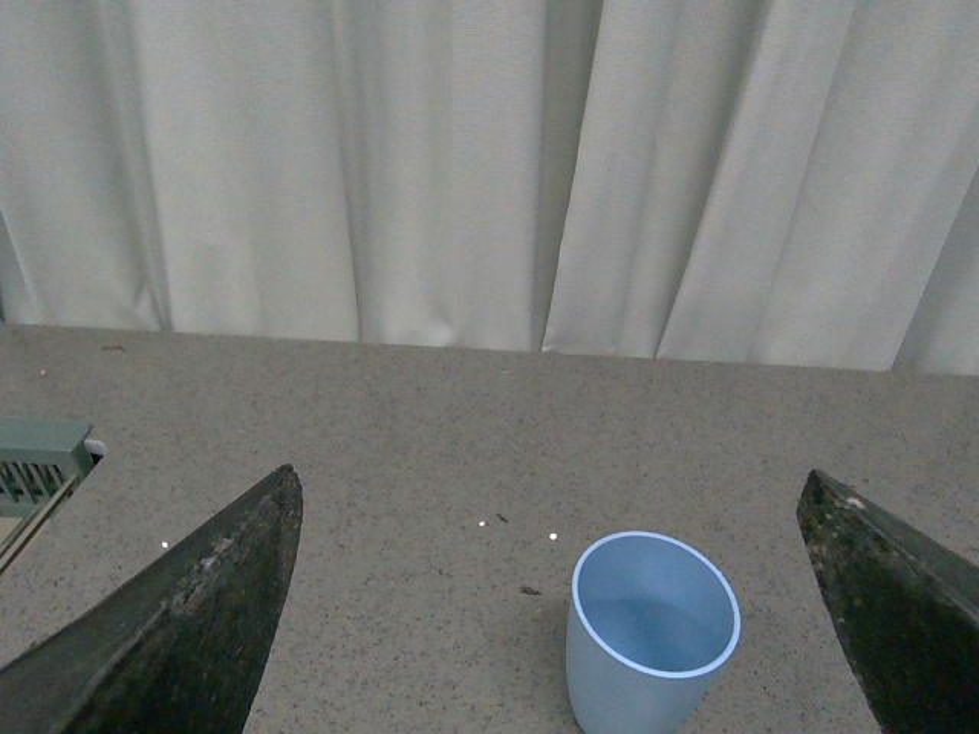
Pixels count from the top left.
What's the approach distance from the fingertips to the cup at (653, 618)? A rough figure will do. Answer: Roughly 15 centimeters
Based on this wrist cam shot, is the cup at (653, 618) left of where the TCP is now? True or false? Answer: False
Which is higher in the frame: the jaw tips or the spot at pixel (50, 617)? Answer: The jaw tips
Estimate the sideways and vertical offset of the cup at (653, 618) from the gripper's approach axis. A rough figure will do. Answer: Right by 8 centimeters and down by 22 centimeters
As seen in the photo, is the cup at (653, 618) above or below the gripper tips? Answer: Below
